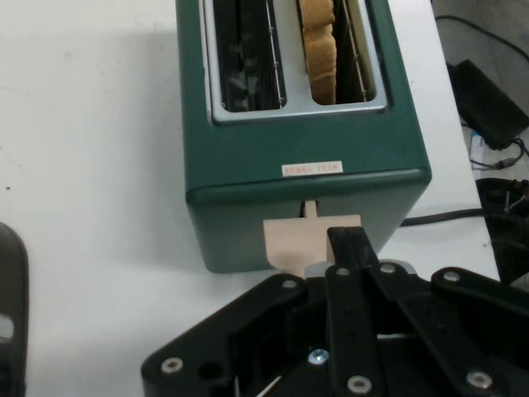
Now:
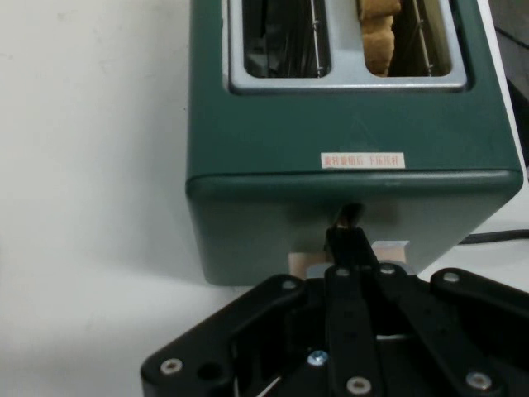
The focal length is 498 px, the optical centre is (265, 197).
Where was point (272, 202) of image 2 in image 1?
[249, 203]
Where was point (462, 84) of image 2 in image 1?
[383, 107]
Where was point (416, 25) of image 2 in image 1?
[353, 58]
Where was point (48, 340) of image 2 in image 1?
[81, 326]
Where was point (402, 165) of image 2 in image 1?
[341, 170]
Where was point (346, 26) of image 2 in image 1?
[297, 67]
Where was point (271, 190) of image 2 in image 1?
[247, 195]
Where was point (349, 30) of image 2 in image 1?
[299, 70]
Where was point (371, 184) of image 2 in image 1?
[319, 185]
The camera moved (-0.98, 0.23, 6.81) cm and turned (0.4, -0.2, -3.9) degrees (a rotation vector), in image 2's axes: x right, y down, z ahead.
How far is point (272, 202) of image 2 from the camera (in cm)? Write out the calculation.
Same point in image 1: (249, 203)
Lens distortion: small
Corrected for the turn = (249, 203) rotated by (-0.4, 0.2, 3.9) degrees = (250, 205)
Parallax in x = 250 - 272 = -22 px
Pixels from centre = 250 - 265 = -15 px
Depth = (focal length * move right - pixels from centre * move ahead) / parallax = (498 * (-0.98) - (-15) * 6.81) / (-22) = (-488.04 - (-102.15)) / (-22) = -385.89 / (-22) = 17.5 cm
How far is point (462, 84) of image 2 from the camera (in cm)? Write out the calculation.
Same point in image 1: (383, 107)
Lens distortion: small
Corrected for the turn = (383, 107) rotated by (-0.4, 0.2, 3.9) degrees = (390, 119)
Parallax in x = 390 - 462 = -72 px
Pixels from centre = 390 - 265 = 125 px
Depth = (focal length * move right - pixels from centre * move ahead) / parallax = (498 * (-0.98) - 125 * 6.81) / (-72) = (-488.04 - 851.25) / (-72) = -1339.29 / (-72) = 18.6 cm
